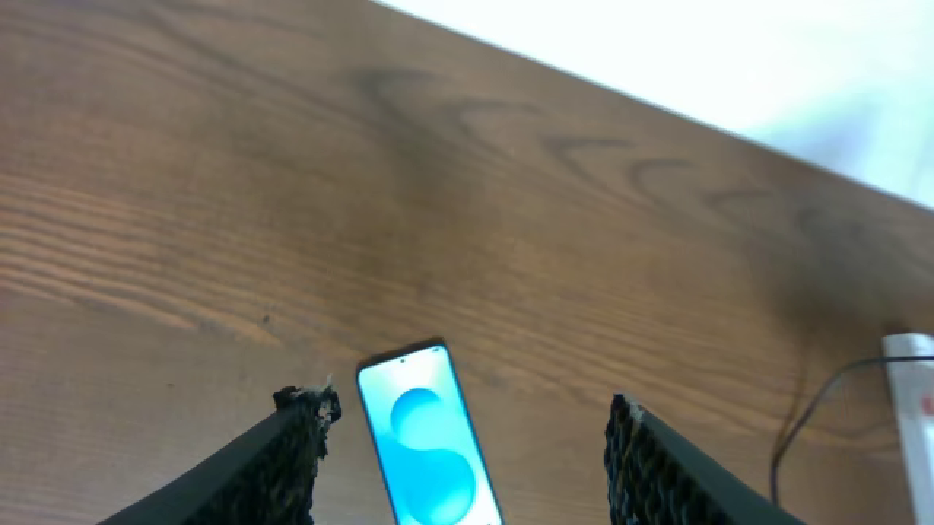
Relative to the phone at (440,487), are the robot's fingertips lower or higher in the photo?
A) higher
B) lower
A
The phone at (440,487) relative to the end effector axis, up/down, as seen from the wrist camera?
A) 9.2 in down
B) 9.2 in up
A
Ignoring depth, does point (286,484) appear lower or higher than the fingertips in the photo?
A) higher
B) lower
B
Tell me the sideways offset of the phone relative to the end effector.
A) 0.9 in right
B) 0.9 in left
B
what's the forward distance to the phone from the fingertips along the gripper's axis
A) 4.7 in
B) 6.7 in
B
